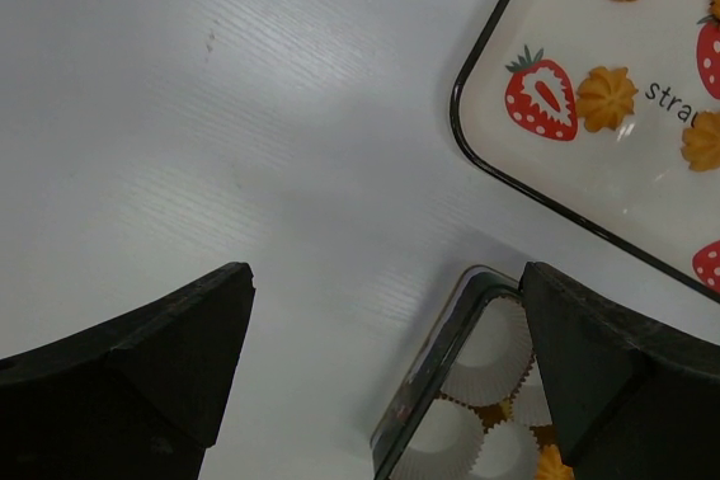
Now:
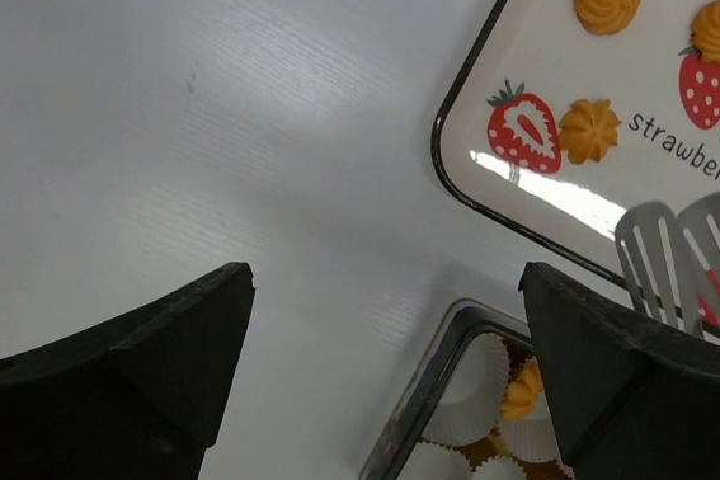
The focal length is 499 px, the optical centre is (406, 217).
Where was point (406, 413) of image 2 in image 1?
[421, 376]
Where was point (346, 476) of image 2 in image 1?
[357, 439]
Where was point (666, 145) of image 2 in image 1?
[681, 114]
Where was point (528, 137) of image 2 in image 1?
[546, 104]
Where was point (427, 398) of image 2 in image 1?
[442, 360]
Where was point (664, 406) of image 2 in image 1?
on the gripper
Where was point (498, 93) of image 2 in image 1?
[517, 58]
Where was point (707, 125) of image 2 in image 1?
out of view
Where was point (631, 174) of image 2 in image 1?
[646, 143]
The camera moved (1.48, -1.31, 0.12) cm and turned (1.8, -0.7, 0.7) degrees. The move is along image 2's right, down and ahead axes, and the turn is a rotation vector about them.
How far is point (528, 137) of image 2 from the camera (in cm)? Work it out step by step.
In image 1: (546, 104)
Lens distortion: small
Corrected for the turn = (546, 104) rotated by (-1.8, 0.7, -0.7) degrees = (550, 118)
Disparity in x = 550 - 528 = 22 px
Pixels from centre = 550 - 406 = 144 px
Depth = (focal length × move right - pixels from centre × move ahead) / disparity = (499 × 1.48 - 144 × 0.12) / 22 = (738.52 - 17.28) / 22 = 721.24 / 22 = 32.8 cm
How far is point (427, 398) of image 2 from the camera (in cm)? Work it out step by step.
In image 1: (442, 360)
Lens distortion: small
Corrected for the turn = (442, 360) rotated by (-1.8, 0.7, -0.7) degrees = (450, 377)
Disparity in x = 450 - 427 = 23 px
Pixels from centre = 450 - 406 = 44 px
Depth = (focal length × move right - pixels from centre × move ahead) / disparity = (499 × 1.48 - 44 × 0.12) / 23 = (738.52 - 5.28) / 23 = 733.24 / 23 = 31.9 cm
